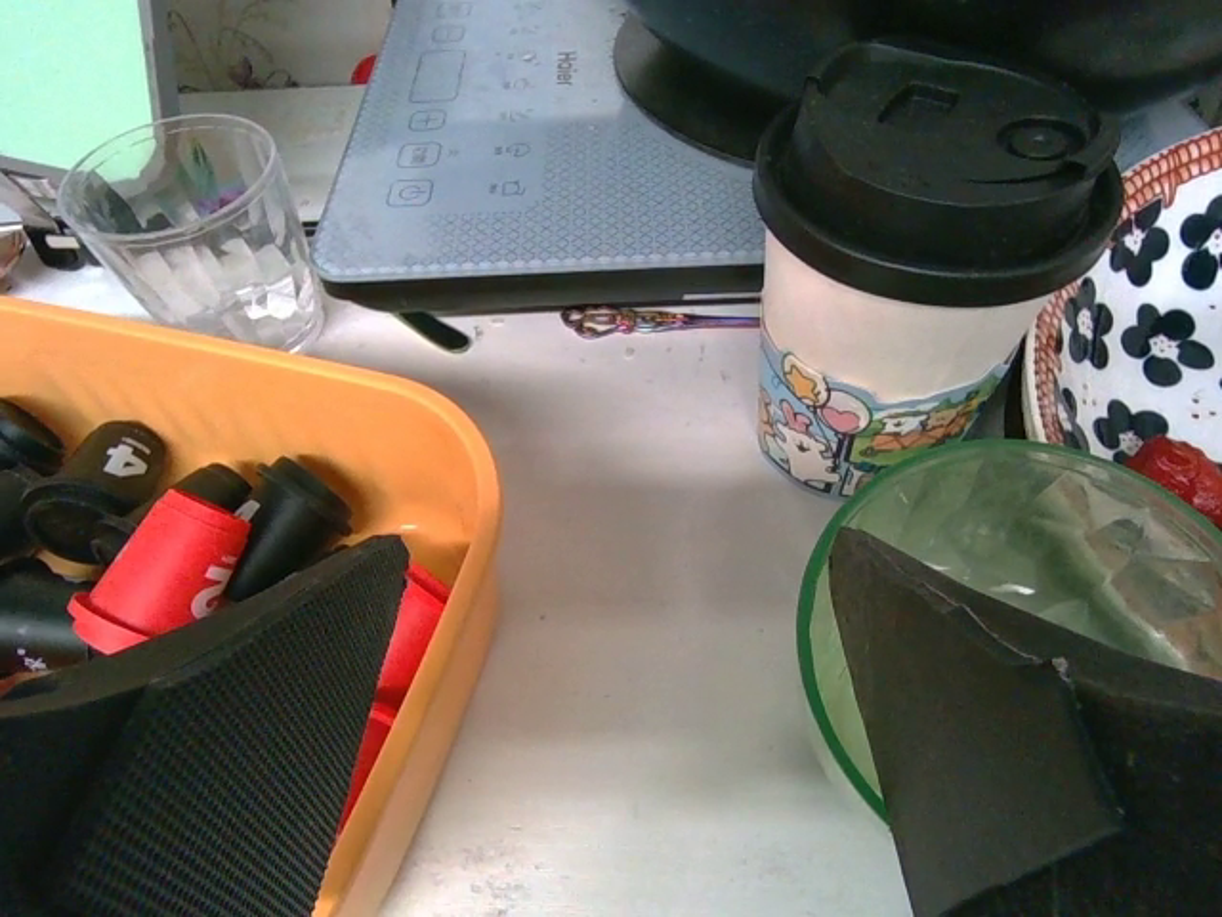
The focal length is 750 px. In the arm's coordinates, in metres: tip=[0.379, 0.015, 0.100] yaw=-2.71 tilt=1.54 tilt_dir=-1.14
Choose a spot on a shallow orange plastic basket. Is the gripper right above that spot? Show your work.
Shallow orange plastic basket: pixel (409, 459)
Where the gripper would land: (616, 717)
Error right in the image: about -0.064 m
Error up in the image: about 0.070 m
Image right, in the arm's axes = (cos(yaw), sin(yaw)) = (cos(-2.71), sin(-2.71)) = (-0.908, -0.418)
Image up, in the arm's axes = (-sin(yaw), cos(yaw)) = (0.418, -0.908)
Move = error right * image right + error up * image up = -0.064 * (-0.908, -0.418) + 0.070 * (0.418, -0.908) = (0.087, -0.037) m
Goal = tip + move = (0.379, 0.015) + (0.087, -0.037) = (0.466, -0.022) m
Distance to move = sqrt(0.087^2 + (-0.037)^2) = 0.095 m
Lined up (within 0.02 m)? 0.095 >= 0.02, so no
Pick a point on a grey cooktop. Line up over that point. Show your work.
Grey cooktop: pixel (503, 180)
Where the gripper would land: (616, 717)
Error right in the image: about -0.042 m
Error up in the image: about 0.192 m
Image right, in the arm's axes = (cos(yaw), sin(yaw)) = (cos(-2.71), sin(-2.71)) = (-0.908, -0.418)
Image up, in the arm's axes = (-sin(yaw), cos(yaw)) = (0.418, -0.908)
Move = error right * image right + error up * image up = -0.042 * (-0.908, -0.418) + 0.192 * (0.418, -0.908) = (0.118, -0.157) m
Goal = tip + move = (0.379, 0.015) + (0.118, -0.157) = (0.497, -0.142) m
Distance to move = sqrt(0.118^2 + (-0.157)^2) = 0.196 m
Lined up before moving (within 0.02 m)? 0.196 >= 0.02, so no
